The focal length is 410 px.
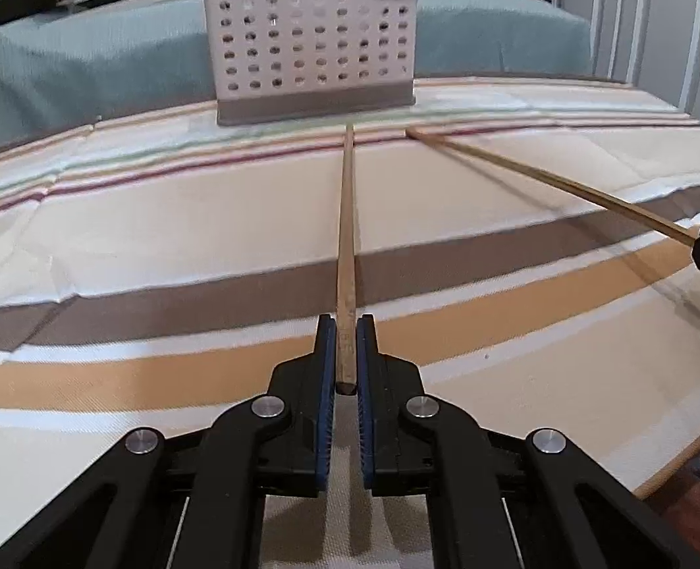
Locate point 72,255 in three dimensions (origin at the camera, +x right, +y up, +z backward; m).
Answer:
(-0.155, 0.011, -0.189)

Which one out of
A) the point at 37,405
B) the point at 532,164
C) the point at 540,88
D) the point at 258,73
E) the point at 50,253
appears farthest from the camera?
the point at 540,88

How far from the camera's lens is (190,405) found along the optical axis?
132 mm

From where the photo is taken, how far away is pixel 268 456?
0.073 m

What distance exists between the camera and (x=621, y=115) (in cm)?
35.7

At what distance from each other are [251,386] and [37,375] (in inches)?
3.81

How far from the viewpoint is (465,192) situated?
0.758 ft

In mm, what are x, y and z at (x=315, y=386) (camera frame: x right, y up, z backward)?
(-8, -24, -92)

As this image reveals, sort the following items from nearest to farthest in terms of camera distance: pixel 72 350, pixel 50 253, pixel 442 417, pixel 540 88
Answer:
1. pixel 442 417
2. pixel 72 350
3. pixel 50 253
4. pixel 540 88

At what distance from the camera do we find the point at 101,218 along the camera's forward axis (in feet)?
0.713

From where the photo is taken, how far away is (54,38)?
1.278ft

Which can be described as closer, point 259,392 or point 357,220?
point 259,392

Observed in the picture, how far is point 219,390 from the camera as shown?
0.448ft

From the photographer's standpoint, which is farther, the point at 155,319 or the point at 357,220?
the point at 357,220

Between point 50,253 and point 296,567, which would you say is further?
point 50,253

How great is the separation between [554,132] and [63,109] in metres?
0.625

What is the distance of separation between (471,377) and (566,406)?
1.48 inches

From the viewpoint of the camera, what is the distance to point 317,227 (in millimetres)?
207

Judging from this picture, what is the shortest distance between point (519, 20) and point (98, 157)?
2.061ft

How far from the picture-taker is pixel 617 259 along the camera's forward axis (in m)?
0.182

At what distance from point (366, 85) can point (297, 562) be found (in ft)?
1.129

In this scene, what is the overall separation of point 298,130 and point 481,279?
20.6cm

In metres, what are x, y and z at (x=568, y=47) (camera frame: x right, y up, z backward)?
(0.392, 0.403, -0.548)
